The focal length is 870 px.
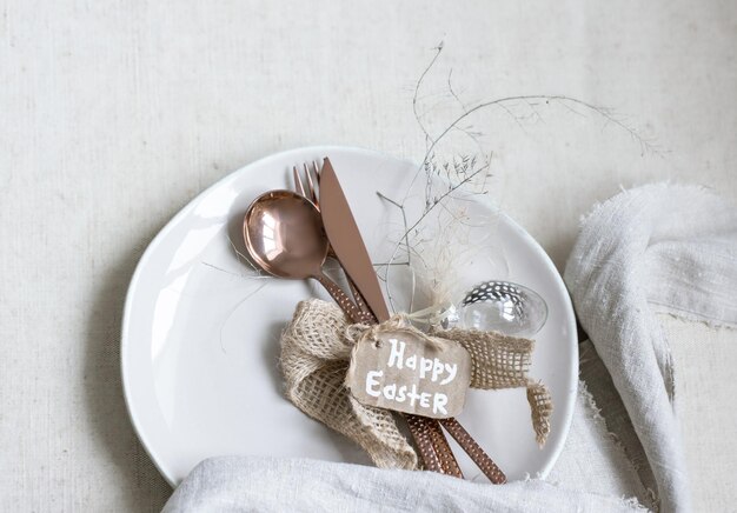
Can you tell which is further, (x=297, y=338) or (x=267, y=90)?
(x=267, y=90)

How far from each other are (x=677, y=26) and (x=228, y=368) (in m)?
0.53

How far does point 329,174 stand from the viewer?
66cm

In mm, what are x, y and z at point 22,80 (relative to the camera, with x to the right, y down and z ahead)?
(-263, -134, 661)

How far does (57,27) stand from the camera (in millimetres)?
675

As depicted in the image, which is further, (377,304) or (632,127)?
(632,127)

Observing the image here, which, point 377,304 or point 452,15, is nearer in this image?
point 377,304

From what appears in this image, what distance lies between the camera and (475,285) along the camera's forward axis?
67 cm

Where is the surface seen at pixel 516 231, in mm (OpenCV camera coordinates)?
(117, -20, 688)

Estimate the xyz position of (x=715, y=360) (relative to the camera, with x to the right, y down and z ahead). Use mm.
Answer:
(299, 90, 750)

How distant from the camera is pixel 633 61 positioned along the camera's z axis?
803mm

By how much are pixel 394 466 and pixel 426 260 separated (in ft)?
0.52

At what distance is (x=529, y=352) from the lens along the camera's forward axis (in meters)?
0.60

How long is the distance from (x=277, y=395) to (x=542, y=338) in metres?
0.21

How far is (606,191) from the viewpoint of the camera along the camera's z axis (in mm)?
771

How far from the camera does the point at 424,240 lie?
673 millimetres

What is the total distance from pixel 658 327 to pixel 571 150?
6.8 inches

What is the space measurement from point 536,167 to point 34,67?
42 cm

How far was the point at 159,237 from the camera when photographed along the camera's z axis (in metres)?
0.62

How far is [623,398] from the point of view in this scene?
0.70 meters

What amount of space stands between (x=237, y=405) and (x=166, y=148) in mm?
210
